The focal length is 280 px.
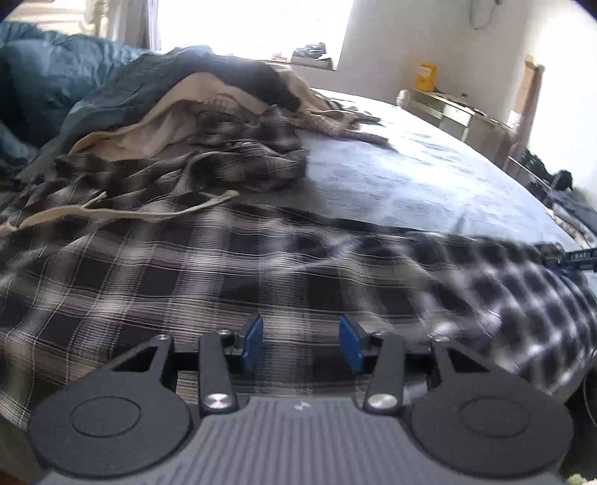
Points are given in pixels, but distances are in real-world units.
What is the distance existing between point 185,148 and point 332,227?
0.33m

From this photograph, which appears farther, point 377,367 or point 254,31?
point 254,31

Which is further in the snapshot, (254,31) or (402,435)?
(254,31)

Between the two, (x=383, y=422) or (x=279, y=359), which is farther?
(x=279, y=359)

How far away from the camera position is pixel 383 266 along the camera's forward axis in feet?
0.82

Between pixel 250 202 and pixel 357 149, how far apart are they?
347 millimetres

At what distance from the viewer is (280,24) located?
6.474ft

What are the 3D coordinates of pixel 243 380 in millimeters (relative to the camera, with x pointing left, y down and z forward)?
(35, 77, 156)

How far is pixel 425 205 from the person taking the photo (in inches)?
15.30

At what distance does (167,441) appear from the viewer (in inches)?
1.73

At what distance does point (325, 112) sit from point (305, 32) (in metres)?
2.32

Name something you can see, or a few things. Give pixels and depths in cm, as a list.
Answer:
- desk (459,115): 161.8 cm
- black-and-white plaid flannel garment (186,276): 20.3 cm
- grey-blue bedspread (428,175): 51.6 cm

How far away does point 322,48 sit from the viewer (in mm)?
2046

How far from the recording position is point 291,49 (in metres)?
2.00

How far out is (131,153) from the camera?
0.39m

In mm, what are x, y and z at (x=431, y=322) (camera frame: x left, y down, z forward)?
(-109, 57, 212)

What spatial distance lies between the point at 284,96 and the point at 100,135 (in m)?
0.42

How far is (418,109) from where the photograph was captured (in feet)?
6.59
